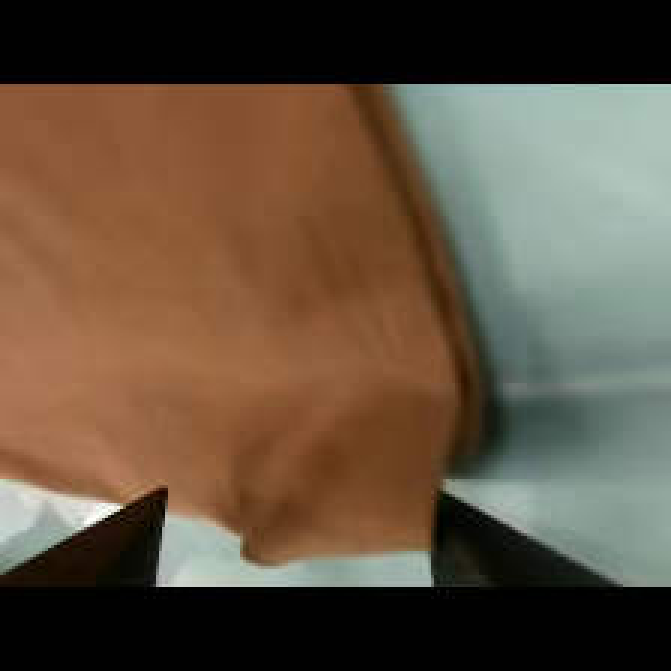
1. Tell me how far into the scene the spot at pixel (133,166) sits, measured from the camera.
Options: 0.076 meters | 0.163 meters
0.163 meters
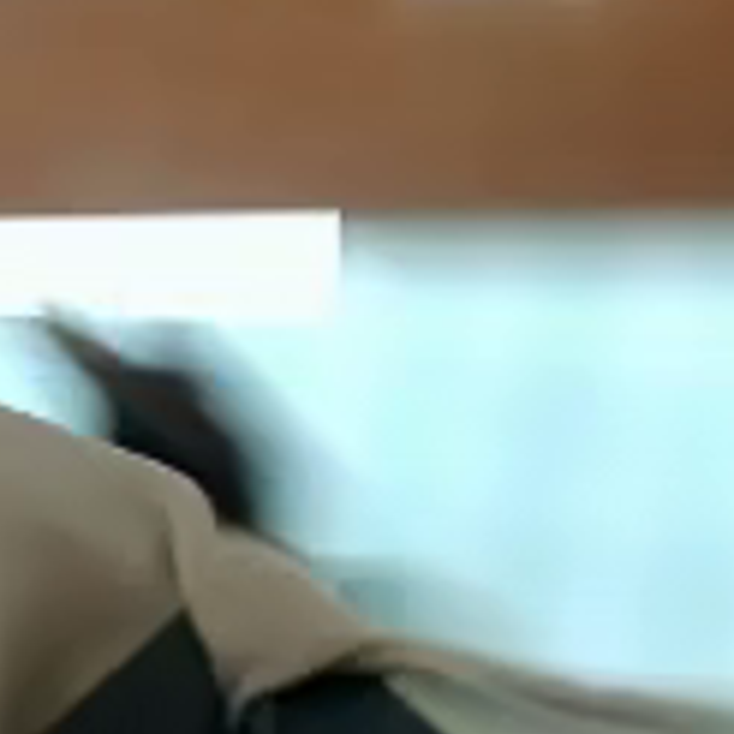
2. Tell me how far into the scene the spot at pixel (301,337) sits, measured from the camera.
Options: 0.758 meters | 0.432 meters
0.758 meters
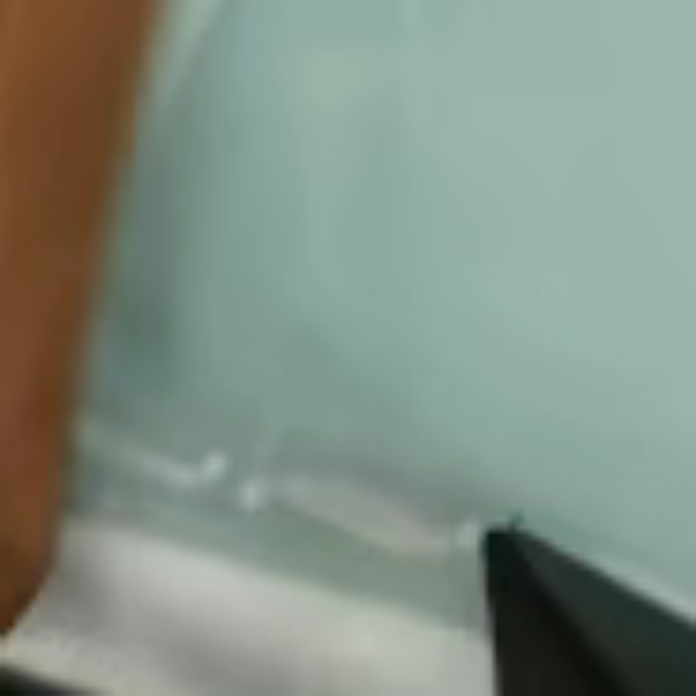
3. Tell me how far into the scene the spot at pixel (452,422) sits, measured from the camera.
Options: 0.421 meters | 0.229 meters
0.229 meters
